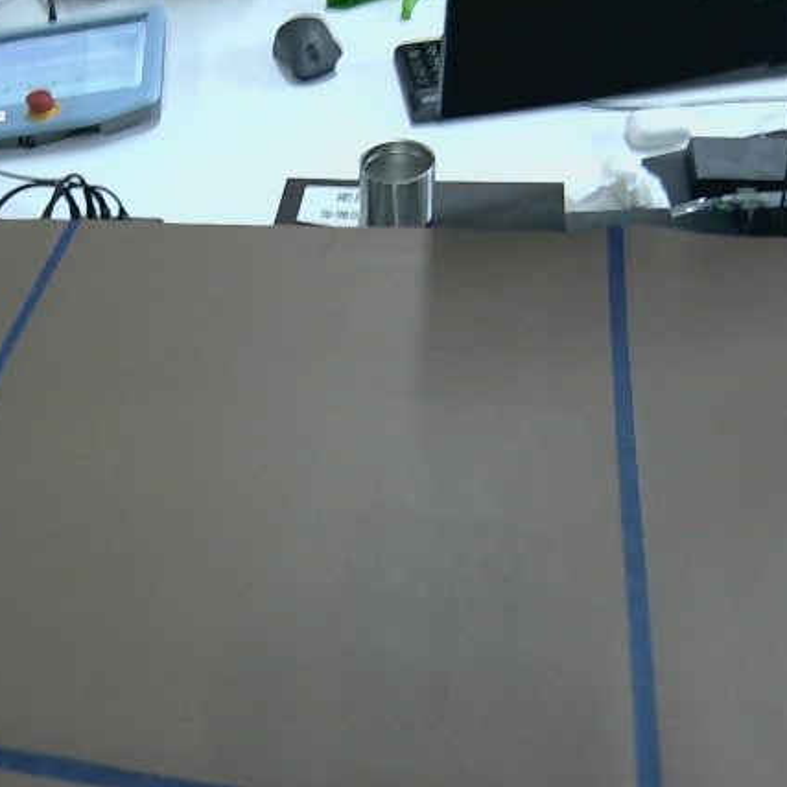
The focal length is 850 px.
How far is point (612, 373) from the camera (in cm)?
51.0
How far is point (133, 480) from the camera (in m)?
0.502
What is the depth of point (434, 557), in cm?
44.7
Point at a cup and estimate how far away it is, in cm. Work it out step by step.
Position in the image: (397, 183)
Edge pixels: (397, 140), (397, 225)
Size in pixels = 225 - 140 = 85 px
Physical size ≈ 6.7 cm
Depth = focal length · physical size / size in pixels = 850 · 6.7 / 85 = 67.0 cm
